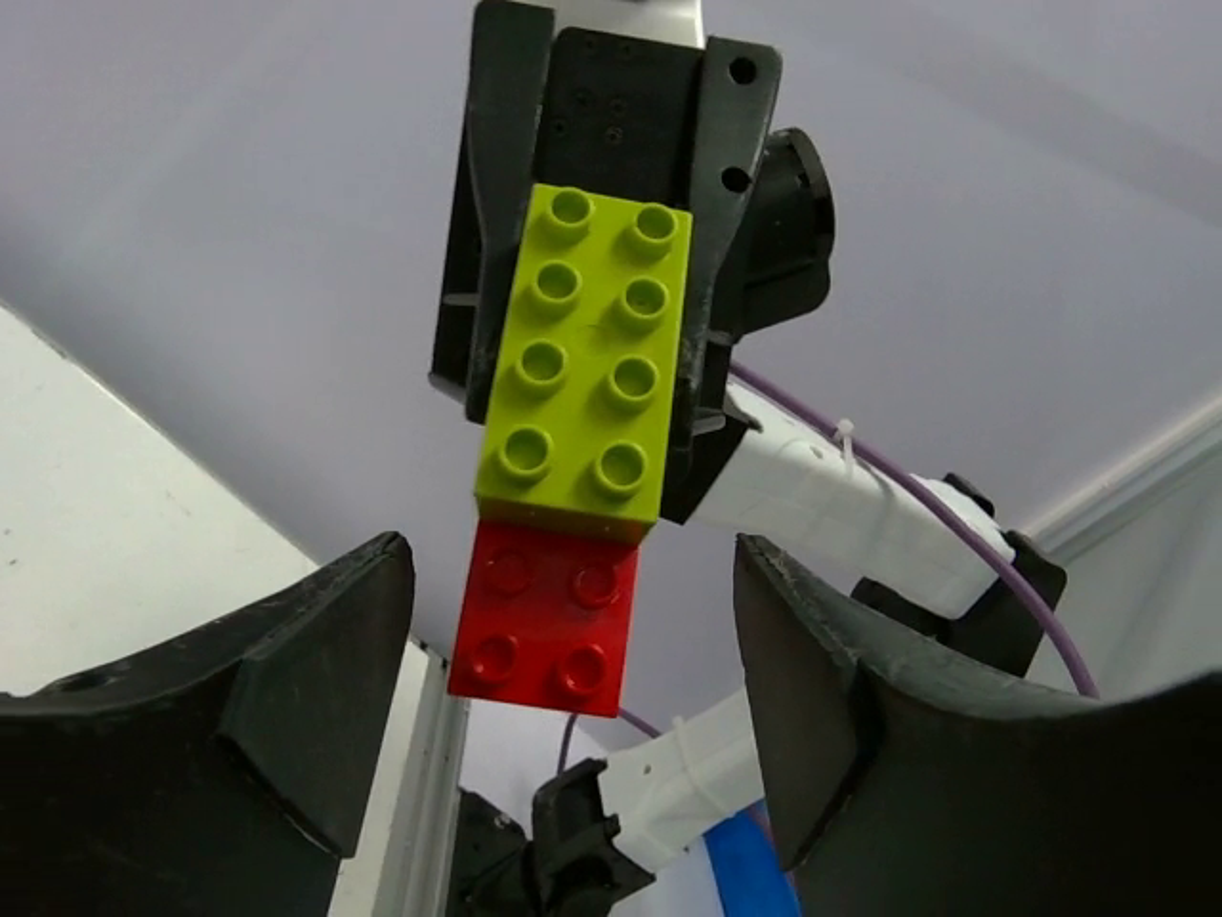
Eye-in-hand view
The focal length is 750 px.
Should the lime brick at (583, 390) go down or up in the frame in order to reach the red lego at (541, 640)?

Down.

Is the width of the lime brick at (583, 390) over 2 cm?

Yes.

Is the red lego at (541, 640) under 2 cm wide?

No.

